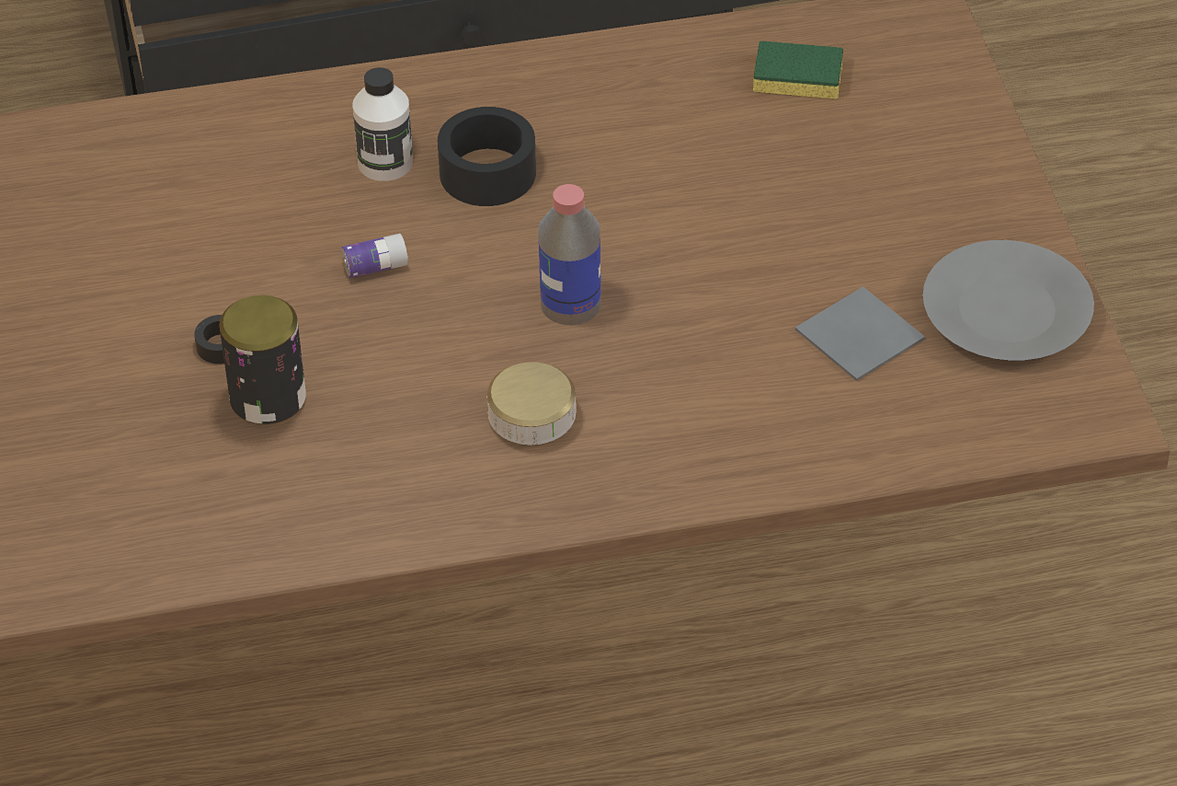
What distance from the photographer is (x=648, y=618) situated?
353.4cm

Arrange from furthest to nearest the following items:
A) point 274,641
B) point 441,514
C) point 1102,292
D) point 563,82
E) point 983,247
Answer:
point 1102,292 → point 274,641 → point 563,82 → point 983,247 → point 441,514

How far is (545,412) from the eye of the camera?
286.6cm

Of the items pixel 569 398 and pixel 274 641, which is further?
pixel 274 641

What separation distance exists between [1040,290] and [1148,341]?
861 mm

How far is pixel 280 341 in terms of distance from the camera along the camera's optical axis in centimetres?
283.3

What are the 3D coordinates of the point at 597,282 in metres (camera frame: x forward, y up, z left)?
(2.974, 0.109, -0.009)

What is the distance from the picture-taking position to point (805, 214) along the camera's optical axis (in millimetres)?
3101

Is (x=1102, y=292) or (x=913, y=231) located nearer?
(x=913, y=231)

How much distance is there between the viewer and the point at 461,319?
3.002m

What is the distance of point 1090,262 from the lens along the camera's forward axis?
12.911 ft

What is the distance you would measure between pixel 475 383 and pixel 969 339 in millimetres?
487

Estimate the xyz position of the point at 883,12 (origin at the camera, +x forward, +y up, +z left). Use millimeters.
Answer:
(3322, 420, -325)

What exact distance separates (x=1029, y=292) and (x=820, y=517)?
14.04 inches

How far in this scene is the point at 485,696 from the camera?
3458mm

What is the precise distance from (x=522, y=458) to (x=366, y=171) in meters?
0.432

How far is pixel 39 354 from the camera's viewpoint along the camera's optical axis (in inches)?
117.11
